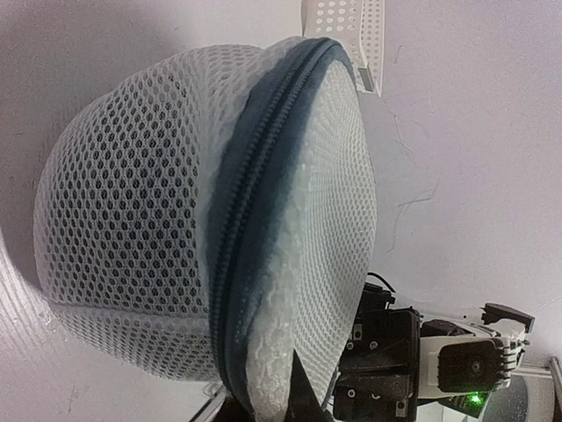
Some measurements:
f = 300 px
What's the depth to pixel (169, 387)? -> Approx. 23 cm.
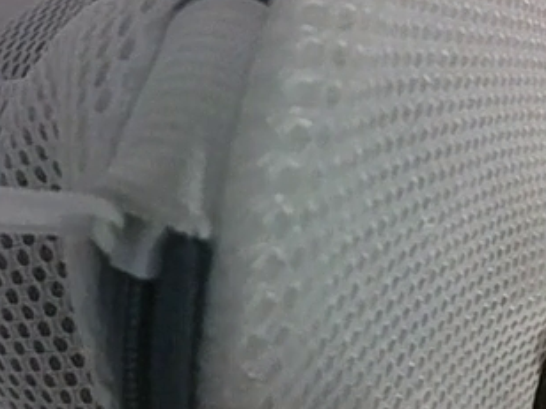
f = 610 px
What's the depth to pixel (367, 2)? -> Approx. 7 cm.
